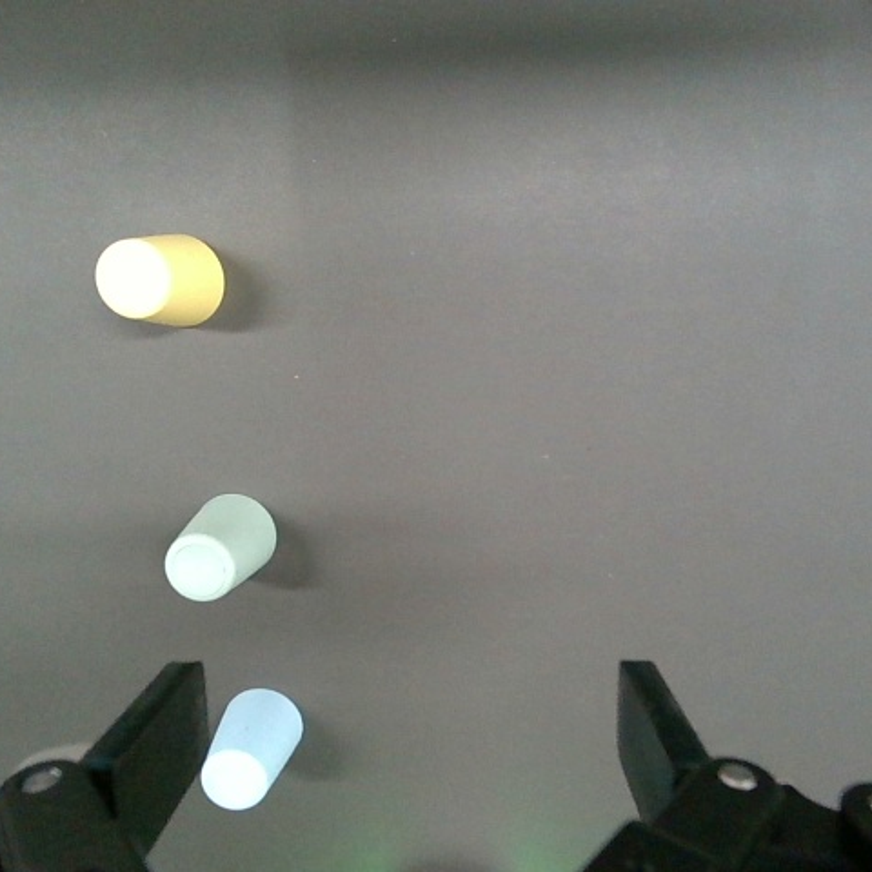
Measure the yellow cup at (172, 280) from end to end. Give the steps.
Physical size ~ 10.1 cm
Edges: (97, 280), (224, 280)
Apparent size = 224 - 97 = 127 px
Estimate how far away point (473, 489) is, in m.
0.613
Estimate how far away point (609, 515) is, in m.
0.613
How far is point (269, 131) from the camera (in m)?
0.558
